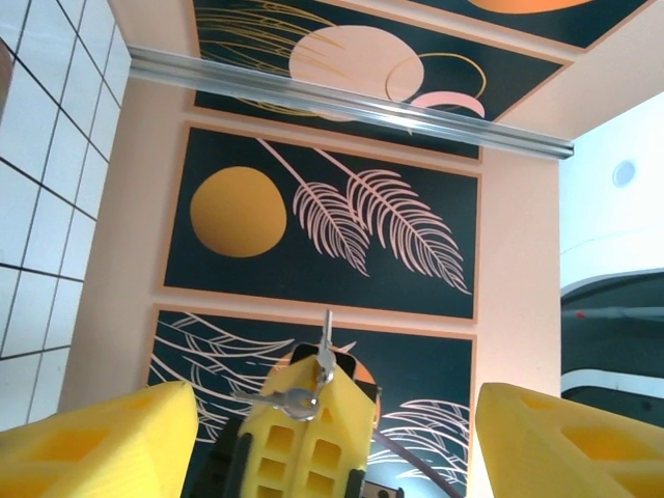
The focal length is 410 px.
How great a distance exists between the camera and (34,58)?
0.430 metres

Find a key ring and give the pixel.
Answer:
(298, 400)

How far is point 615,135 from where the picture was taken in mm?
1278

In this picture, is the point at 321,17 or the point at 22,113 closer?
the point at 22,113

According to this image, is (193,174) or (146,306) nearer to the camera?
(146,306)

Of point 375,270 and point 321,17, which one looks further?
point 375,270

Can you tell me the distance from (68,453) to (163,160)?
0.765 meters

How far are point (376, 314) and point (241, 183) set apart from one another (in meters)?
0.364

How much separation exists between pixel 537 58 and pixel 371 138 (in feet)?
1.070

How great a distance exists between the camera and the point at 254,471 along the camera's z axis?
0.508ft

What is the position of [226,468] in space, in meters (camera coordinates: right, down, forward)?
(-0.051, 0.106, 0.199)

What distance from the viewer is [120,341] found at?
2.272ft

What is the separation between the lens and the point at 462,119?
88.3 cm

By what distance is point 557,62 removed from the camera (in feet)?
2.247

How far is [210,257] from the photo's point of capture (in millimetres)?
753

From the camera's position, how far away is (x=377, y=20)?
629 millimetres

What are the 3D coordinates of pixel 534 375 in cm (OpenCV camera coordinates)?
(42.7, 25.8, 85.0)

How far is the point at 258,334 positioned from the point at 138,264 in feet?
0.809
